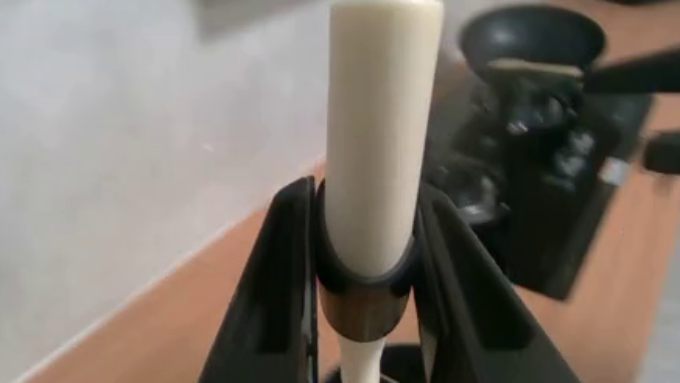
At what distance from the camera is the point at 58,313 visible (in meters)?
0.553

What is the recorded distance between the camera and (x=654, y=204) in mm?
802

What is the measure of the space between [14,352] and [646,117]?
1153 mm

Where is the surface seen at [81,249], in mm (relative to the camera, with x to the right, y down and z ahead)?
(-295, 66, 557)

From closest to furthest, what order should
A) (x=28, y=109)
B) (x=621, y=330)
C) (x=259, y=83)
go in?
(x=28, y=109) < (x=621, y=330) < (x=259, y=83)

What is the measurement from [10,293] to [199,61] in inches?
13.39

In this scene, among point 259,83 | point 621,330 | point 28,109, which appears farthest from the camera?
point 259,83

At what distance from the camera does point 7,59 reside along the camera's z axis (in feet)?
1.452

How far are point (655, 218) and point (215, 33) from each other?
0.696 m

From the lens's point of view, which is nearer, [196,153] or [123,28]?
[123,28]

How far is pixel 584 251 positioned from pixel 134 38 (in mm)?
637

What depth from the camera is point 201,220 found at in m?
0.707

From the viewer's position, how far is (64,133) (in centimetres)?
50.5

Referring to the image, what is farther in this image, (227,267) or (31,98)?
(227,267)

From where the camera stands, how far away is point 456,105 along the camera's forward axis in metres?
1.104

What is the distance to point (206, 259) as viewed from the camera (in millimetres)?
705

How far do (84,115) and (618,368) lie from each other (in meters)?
0.631

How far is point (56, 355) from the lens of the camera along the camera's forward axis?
22.10 inches

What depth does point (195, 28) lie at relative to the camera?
61.0 centimetres

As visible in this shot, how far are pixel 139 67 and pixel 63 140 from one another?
0.118 meters

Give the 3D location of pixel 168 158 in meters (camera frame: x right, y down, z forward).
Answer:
(-0.216, -0.042, 0.627)

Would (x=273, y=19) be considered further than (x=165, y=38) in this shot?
Yes

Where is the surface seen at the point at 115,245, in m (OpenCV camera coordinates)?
(-0.272, 0.065, 0.595)
